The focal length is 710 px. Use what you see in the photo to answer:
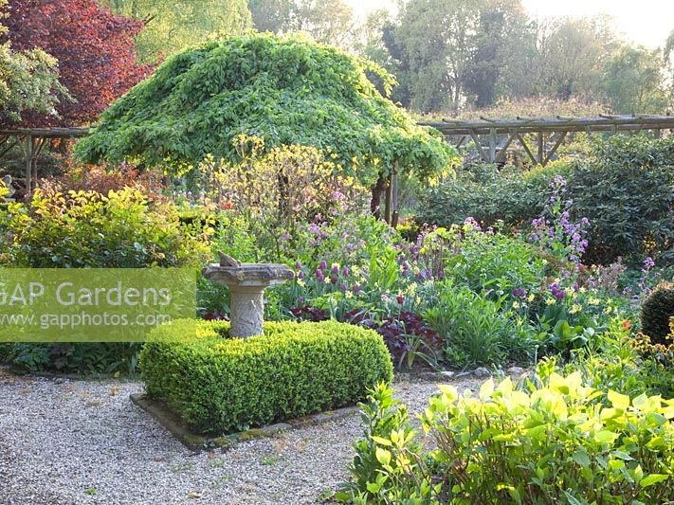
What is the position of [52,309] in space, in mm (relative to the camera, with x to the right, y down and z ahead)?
(-2046, 409, 5117)

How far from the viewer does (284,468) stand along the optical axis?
10.9 feet

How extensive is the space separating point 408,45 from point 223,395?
3295cm

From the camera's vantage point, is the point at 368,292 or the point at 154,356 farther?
the point at 368,292

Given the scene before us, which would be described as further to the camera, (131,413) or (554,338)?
(554,338)

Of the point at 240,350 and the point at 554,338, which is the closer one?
the point at 240,350

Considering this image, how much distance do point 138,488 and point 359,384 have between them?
149cm

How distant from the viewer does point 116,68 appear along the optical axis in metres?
15.6

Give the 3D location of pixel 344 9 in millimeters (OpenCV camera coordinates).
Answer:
(402, -12782, 37186)

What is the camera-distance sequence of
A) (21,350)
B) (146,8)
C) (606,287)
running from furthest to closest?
1. (146,8)
2. (606,287)
3. (21,350)

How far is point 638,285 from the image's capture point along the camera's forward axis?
7.70m

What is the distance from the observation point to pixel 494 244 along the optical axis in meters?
6.94

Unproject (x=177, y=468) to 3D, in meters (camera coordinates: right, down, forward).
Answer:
(-0.75, 1.01, 3.33)

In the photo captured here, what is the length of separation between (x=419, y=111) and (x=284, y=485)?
3124 cm

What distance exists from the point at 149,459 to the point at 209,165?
5.20m

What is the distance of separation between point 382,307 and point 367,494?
3017 mm

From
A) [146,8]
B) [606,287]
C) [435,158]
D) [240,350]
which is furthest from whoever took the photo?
[146,8]

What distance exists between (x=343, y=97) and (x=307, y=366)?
20.2 ft

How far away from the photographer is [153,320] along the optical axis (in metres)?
5.20

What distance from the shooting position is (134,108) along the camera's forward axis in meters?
9.78

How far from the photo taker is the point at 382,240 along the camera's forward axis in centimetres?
637

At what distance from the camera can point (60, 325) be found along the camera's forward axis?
5124 mm

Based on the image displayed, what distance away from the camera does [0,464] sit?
11.1ft
